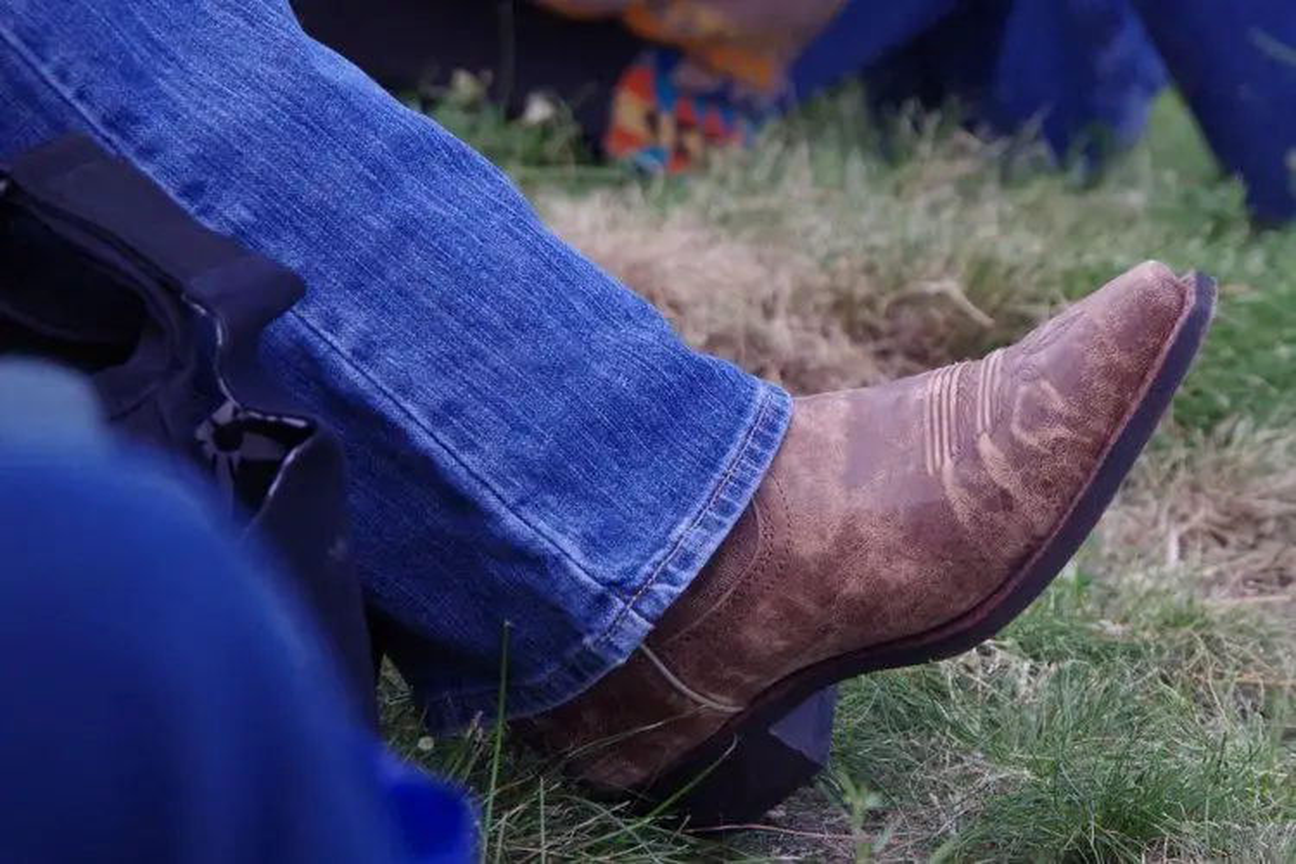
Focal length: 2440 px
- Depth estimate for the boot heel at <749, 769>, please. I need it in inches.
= 34.1
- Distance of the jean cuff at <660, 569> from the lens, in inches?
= 31.6
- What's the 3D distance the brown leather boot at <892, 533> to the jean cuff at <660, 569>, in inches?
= 3.3
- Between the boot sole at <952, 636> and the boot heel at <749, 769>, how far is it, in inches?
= 3.6
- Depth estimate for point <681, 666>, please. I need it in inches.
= 32.9
